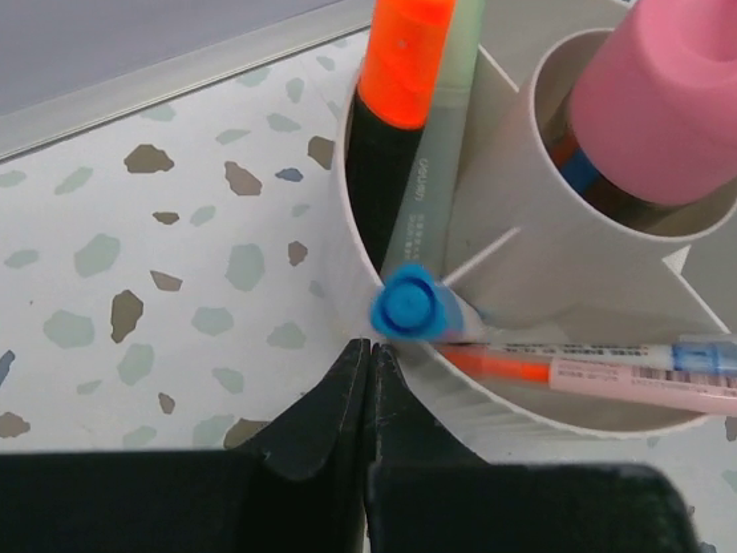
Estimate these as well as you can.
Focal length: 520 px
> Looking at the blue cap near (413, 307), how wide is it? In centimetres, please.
Roughly 1.8 cm.
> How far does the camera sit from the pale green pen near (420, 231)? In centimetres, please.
I'd estimate 15.2 cm.
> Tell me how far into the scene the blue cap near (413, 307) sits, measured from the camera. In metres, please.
It's roughly 0.124 m from the lens.
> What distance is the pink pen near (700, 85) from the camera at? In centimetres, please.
Approximately 10.1 cm.
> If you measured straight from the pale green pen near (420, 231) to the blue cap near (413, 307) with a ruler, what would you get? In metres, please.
Just about 0.035 m.
